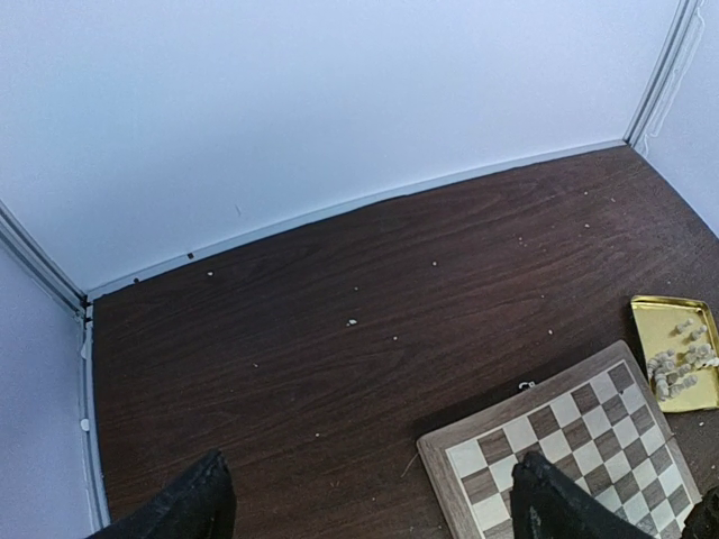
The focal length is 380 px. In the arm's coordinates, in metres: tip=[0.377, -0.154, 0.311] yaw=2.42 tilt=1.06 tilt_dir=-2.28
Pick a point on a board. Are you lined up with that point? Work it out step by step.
Board: pixel (592, 418)
Going straight down, the gripper lands at: (378, 510)
Offset right in the image ≈ 0.237 m
Offset up in the image ≈ 0.076 m
Image right, in the arm's axes = (cos(yaw), sin(yaw)) = (cos(2.42), sin(2.42)) = (-0.751, 0.661)
Image up, in the arm's axes = (-sin(yaw), cos(yaw)) = (-0.661, -0.751)
Move = offset right * image right + offset up * image up = 0.237 * (-0.751, 0.661) + 0.076 * (-0.661, -0.751) = (-0.228, 0.100) m
Target = tip + move = (0.377, -0.154) + (-0.228, 0.100) = (0.149, -0.054) m
Length of the move = sqrt((-0.228)^2 + 0.100^2) = 0.249 m
Lined up (within 0.02 m)? 0.249 >= 0.02, so no
